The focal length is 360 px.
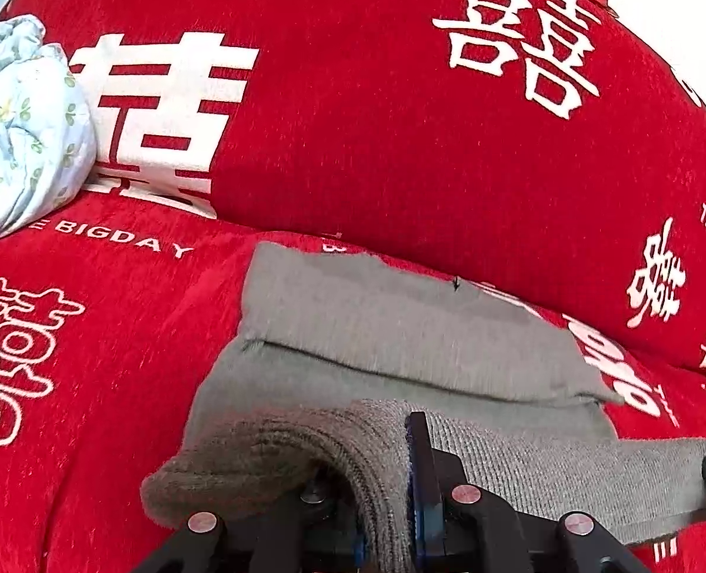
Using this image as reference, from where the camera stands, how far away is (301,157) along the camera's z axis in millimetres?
447

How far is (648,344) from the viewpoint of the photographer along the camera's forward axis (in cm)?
53.1

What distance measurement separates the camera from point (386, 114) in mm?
426

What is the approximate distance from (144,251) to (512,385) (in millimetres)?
438

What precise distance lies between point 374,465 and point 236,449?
4.4 cm

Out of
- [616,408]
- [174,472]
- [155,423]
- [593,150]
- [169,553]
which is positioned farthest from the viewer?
[593,150]

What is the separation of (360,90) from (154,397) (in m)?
0.41

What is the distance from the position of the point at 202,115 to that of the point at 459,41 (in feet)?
1.17

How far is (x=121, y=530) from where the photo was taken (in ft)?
0.51

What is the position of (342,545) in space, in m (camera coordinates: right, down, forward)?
(-0.004, 0.055, 0.064)

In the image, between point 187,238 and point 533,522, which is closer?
point 533,522

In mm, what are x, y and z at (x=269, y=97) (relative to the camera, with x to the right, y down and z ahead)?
(-117, -256, 435)

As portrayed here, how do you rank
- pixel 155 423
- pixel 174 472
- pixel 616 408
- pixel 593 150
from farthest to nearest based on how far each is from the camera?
pixel 593 150, pixel 616 408, pixel 155 423, pixel 174 472

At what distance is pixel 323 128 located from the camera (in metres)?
0.44

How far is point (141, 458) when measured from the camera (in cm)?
19.8

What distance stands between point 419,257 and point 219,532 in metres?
0.48

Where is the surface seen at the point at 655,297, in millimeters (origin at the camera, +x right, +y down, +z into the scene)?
(544, 1, 492)

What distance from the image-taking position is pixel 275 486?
94 millimetres

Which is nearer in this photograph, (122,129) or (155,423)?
(155,423)

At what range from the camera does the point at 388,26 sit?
1.301 ft

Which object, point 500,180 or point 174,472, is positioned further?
point 500,180

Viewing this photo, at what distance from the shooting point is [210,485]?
0.316 ft

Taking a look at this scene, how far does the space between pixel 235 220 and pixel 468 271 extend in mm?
354
